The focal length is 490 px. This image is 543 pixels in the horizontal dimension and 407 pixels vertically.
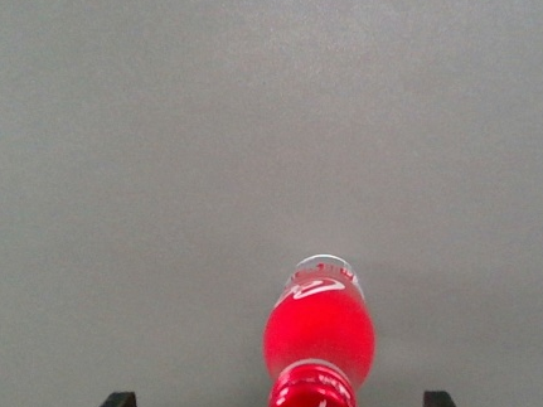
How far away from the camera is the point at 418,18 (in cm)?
31.3

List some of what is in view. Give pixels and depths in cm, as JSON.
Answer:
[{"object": "upright coke bottle", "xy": [319, 372], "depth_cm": 14.6}]

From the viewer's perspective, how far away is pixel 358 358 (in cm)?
18.0

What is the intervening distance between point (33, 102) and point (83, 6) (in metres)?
0.072

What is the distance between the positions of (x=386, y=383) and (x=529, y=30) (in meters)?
0.251

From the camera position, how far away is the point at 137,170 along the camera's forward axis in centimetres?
33.5

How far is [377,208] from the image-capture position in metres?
0.319

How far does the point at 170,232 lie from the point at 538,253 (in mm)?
248

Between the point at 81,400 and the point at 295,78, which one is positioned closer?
the point at 295,78

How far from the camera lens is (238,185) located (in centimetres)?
32.8

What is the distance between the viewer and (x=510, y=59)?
308 millimetres

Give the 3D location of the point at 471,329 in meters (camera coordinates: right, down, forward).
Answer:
(0.136, 0.085, 0.316)

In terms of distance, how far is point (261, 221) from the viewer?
32.7cm

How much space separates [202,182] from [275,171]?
0.162 feet

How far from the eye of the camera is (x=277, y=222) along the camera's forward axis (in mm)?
326

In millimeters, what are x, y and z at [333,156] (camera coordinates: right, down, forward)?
(41, -30, 321)

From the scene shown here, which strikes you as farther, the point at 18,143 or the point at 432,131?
the point at 18,143
